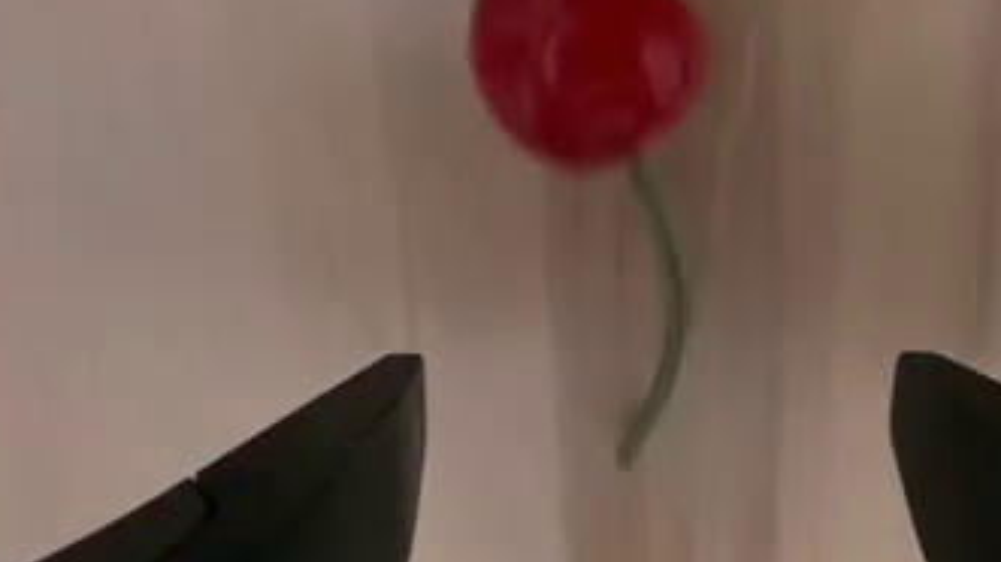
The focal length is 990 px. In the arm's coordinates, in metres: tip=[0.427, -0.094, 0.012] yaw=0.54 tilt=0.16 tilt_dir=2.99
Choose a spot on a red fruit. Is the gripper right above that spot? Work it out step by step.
Red fruit: pixel (585, 34)
Going straight down, the gripper lands at: (686, 349)
Offset right in the image ~ -0.010 m
Offset up in the image ~ 0.039 m
Image right, in the arm's axes = (cos(yaw), sin(yaw)) = (cos(0.54), sin(0.54)) = (0.858, 0.514)
Image up, in the arm's axes = (-sin(yaw), cos(yaw)) = (-0.514, 0.858)
Move = offset right * image right + offset up * image up = -0.010 * (0.858, 0.514) + 0.039 * (-0.514, 0.858) = (-0.029, 0.028) m
New position = tip + move = (0.427, -0.094) + (-0.029, 0.028) = (0.398, -0.066) m
Length of the move = sqrt((-0.029)**2 + 0.028**2) = 0.040 m
Lined up (within 0.02 m)? 0.040 >= 0.02, so no
